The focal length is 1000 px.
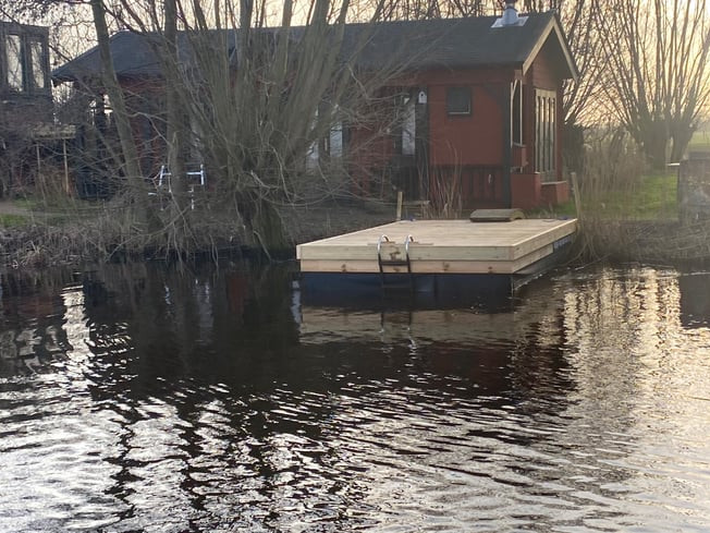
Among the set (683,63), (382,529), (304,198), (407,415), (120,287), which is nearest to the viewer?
(382,529)

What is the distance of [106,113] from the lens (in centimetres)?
2012

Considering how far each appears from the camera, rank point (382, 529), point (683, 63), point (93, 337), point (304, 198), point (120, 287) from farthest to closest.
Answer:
point (683, 63) → point (304, 198) → point (120, 287) → point (93, 337) → point (382, 529)

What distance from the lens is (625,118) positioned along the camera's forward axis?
3086 centimetres

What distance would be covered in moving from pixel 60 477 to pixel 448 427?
2.53 m

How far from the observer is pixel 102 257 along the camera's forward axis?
1799 cm

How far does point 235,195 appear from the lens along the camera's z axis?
16.9 meters

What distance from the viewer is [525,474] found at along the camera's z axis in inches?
229

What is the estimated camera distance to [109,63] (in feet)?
60.5

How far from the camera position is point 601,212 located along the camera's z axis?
15.7 m

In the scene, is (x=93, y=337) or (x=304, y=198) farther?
(x=304, y=198)

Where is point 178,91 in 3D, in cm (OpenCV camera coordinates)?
(-287, -284, 1620)

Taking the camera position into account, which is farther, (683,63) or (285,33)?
(683,63)

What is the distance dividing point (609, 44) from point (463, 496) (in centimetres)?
2636

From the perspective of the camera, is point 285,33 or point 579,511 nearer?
point 579,511

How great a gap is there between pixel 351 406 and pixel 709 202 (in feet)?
33.4

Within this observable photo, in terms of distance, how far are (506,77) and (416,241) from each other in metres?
8.84

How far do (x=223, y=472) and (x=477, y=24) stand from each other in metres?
18.2

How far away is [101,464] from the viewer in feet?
20.6

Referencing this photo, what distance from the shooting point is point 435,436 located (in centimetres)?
659

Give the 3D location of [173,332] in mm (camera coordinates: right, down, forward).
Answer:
(-1961, 719, 10809)

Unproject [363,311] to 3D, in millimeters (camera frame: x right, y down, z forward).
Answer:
(95, 521, 11625)

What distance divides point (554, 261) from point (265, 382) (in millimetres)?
7515
